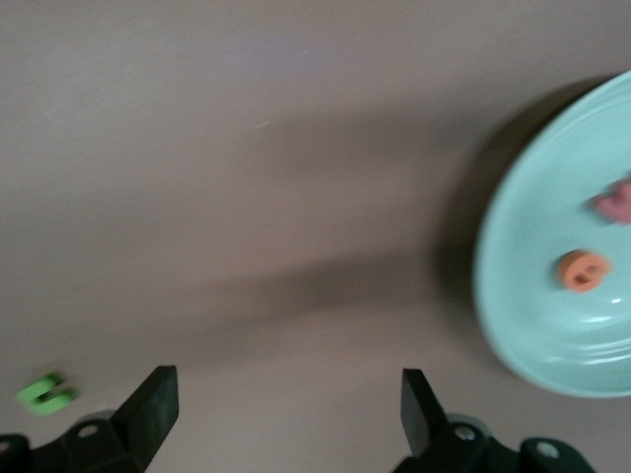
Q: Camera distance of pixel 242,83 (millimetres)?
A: 190
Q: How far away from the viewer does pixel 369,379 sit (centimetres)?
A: 25.8
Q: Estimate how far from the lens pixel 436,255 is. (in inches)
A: 9.0
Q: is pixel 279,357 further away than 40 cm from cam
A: no
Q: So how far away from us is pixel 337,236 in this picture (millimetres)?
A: 221
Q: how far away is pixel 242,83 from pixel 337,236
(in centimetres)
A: 9.6
